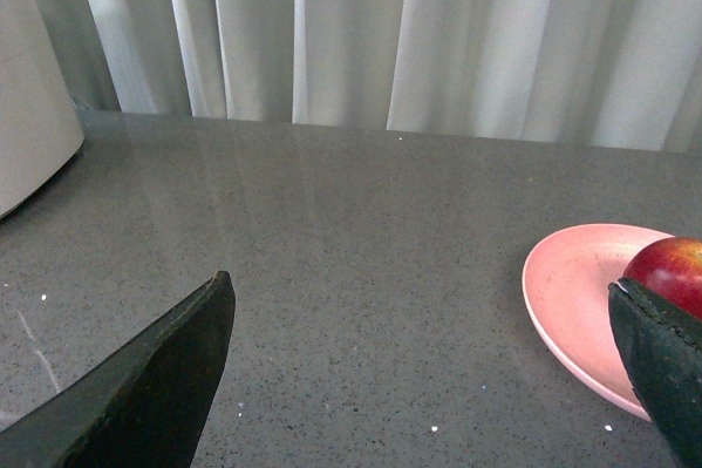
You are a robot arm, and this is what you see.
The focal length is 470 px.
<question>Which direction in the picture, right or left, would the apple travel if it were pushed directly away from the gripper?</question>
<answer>right</answer>
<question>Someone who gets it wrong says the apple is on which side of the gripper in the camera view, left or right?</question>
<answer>left</answer>
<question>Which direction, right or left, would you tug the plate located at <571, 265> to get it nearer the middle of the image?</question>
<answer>left</answer>
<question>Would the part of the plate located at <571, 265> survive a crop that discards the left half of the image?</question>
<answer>yes</answer>
